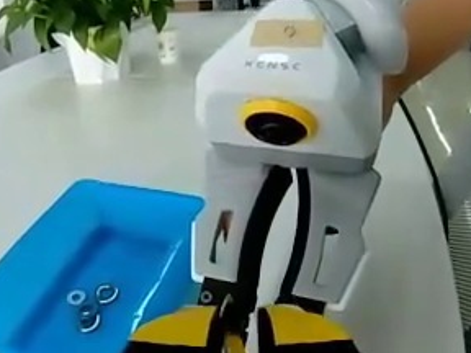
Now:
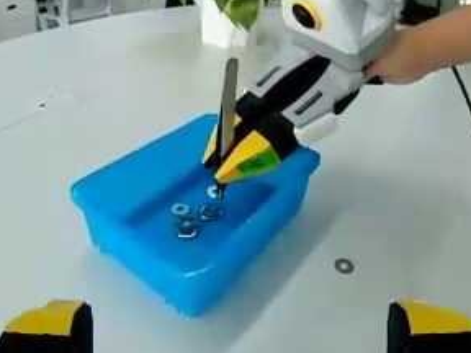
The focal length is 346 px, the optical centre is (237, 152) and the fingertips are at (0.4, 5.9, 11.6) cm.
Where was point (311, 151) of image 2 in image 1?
[196, 197]
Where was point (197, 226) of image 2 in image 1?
[97, 313]
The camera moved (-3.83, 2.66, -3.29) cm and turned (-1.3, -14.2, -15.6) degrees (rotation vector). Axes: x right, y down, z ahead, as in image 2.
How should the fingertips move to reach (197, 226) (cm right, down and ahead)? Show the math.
Match in image 1: (97, 313)
Lens distortion: too large to triangulate
Depth ≈ 26.7 cm
Right of the camera ≈ -3.2 cm
Down from the camera ≈ 5.9 cm
From the fingertips = (right, down, depth) - fingertips = (-3.2, 5.9, 26.7) - (0.4, 5.9, 11.6) = (-3.6, 0.0, 15.1) cm
Would closing now pinch that exact spot? no
